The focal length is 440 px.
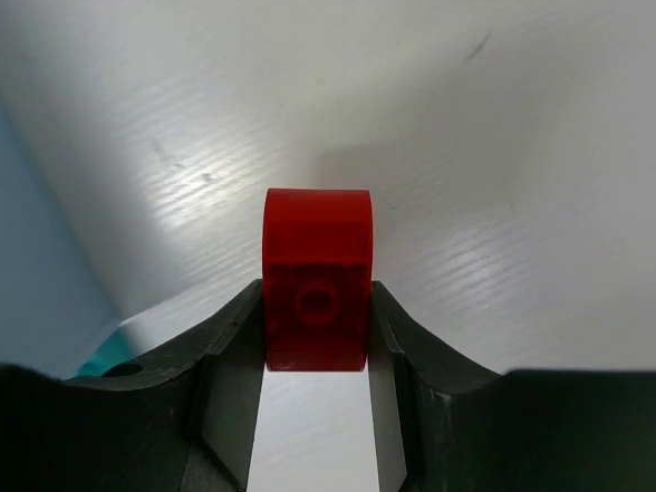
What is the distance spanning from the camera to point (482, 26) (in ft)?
0.483

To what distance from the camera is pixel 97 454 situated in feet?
0.160

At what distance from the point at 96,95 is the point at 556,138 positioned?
168 mm

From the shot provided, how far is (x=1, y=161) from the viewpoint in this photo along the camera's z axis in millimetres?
153

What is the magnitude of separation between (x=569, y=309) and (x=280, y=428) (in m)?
0.136

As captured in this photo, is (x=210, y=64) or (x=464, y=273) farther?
(x=464, y=273)

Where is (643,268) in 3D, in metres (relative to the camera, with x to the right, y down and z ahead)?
(0.128, 0.009, 0.175)

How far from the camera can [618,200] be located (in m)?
0.166

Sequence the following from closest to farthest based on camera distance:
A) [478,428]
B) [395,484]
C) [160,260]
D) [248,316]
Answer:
[478,428], [395,484], [248,316], [160,260]

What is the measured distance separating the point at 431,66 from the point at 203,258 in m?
0.111

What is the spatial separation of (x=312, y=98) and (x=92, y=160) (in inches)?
3.34

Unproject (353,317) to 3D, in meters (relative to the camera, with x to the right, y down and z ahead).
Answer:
(0.007, 0.021, 0.131)

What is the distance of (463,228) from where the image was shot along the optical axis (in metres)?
0.170

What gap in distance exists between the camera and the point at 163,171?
16.3 cm

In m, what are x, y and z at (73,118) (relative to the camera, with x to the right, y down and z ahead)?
(-0.092, -0.046, 0.157)

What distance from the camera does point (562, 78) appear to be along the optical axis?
0.153 meters

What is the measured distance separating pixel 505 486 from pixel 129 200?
6.39 inches

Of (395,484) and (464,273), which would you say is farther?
(464,273)

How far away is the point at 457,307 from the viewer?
180 millimetres

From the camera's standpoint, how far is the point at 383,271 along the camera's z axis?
17.5 cm

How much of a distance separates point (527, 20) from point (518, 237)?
7.8cm

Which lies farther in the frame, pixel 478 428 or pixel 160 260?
pixel 160 260

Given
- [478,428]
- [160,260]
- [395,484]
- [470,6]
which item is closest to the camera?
[478,428]
